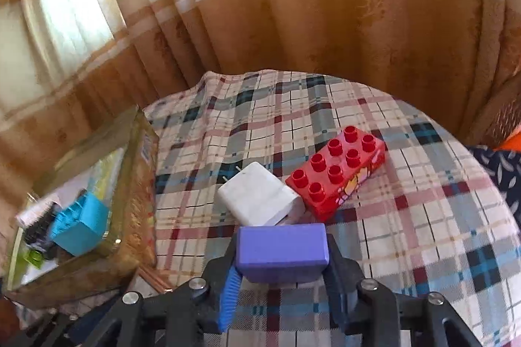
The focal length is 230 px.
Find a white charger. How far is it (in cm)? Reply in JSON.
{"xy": [258, 200], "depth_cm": 13.6}
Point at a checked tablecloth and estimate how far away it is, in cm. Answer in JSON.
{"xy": [409, 234], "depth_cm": 11.3}
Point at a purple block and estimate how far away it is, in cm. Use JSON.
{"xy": [283, 249], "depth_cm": 9.3}
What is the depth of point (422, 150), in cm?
14.2
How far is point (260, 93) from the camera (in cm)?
24.2
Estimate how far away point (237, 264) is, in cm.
9.3
